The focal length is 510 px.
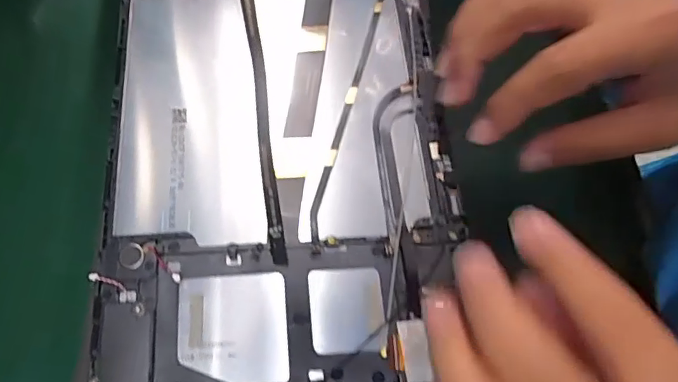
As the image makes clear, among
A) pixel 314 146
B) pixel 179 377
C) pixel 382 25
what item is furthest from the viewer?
pixel 382 25

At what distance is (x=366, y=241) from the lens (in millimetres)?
210

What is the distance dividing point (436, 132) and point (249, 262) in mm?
98

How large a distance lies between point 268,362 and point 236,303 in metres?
0.025

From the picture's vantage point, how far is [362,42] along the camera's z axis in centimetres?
25.0

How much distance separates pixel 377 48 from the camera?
0.810 feet

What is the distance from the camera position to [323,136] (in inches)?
8.91

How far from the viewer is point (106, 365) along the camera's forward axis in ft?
0.599

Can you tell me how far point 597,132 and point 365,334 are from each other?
116 millimetres

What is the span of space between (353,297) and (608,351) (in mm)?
91

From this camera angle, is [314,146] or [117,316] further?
[314,146]

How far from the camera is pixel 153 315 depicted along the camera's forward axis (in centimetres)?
19.1

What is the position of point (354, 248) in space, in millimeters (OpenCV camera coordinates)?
(5, 23, 208)

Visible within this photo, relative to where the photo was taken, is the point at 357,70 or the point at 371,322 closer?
the point at 371,322

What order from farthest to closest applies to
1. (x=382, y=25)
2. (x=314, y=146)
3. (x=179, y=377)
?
(x=382, y=25) > (x=314, y=146) > (x=179, y=377)

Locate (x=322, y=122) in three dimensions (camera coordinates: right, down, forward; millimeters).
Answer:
(-8, -31, 230)

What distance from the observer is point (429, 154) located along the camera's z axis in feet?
0.741

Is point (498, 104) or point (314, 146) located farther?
point (314, 146)

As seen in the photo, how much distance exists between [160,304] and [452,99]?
0.458 ft

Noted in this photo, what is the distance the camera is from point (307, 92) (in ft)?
0.767

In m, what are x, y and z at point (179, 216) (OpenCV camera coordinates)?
(-0.210, 0.033, 0.647)

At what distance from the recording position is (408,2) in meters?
0.255

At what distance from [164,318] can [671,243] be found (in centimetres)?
24.3
